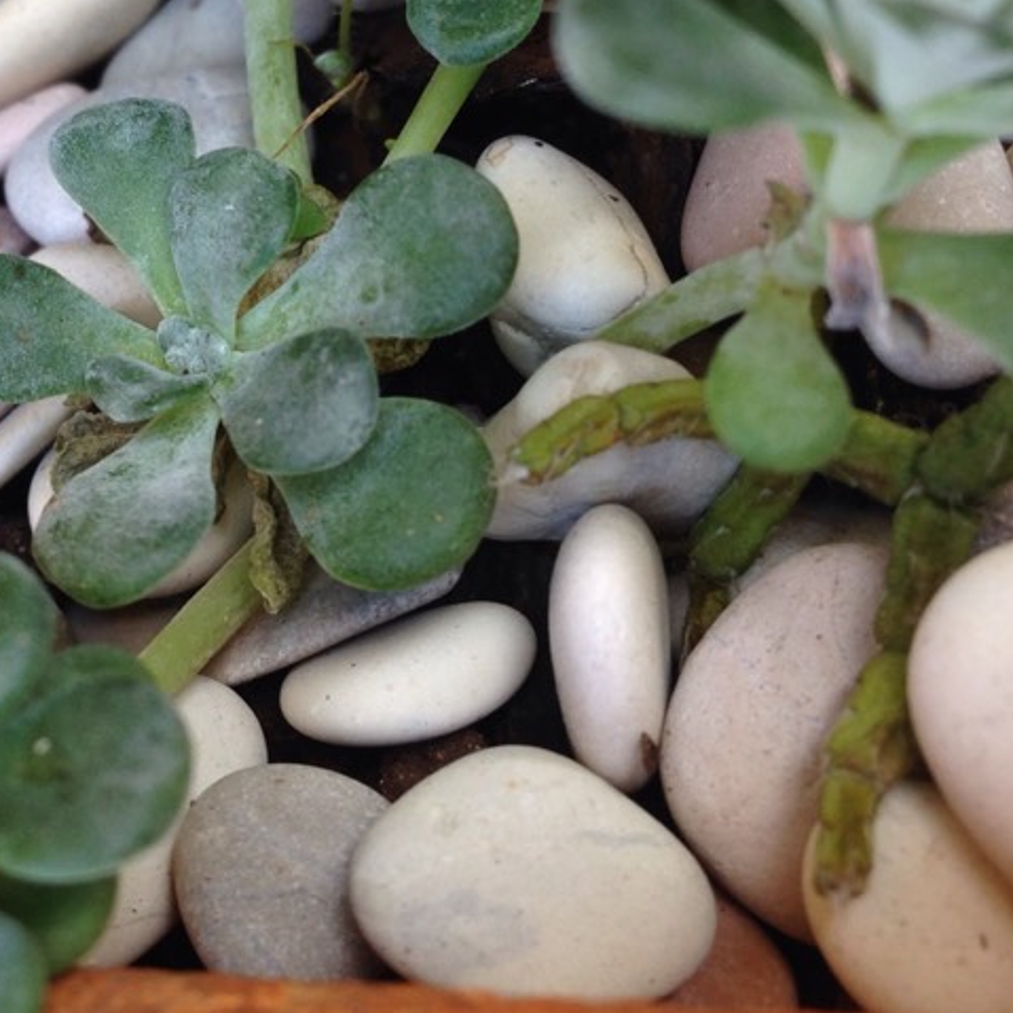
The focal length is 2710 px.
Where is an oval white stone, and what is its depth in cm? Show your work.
Location: (531, 882)
Edges: (358, 853), (713, 916)
Size in the image = √((713 - 358)² + (916 - 853)²) = 361 px
Actual size ≈ 3.0 cm
Distance from the camera = focal length × actual size / size in the image = 2710 × 3.0 / 361 = 22.5 cm
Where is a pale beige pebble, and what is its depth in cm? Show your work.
Location: (770, 722)
Edges: (724, 887), (817, 548)
Size in the image = √((817 - 724)² + (887 - 548)²) = 352 px
Actual size ≈ 3.1 cm
Distance from the camera = focal length × actual size / size in the image = 2710 × 3.1 / 352 = 23.9 cm
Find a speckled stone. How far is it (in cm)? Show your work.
Location: (275, 872)
Edges: (273, 764), (278, 978)
Size in the image = √((278 - 273)² + (978 - 764)²) = 214 px
Actual size ≈ 1.9 cm
Distance from the camera = focal length × actual size / size in the image = 2710 × 1.9 / 214 = 24.1 cm
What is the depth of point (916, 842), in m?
0.22
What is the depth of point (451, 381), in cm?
27.7
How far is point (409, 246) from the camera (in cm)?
23.9
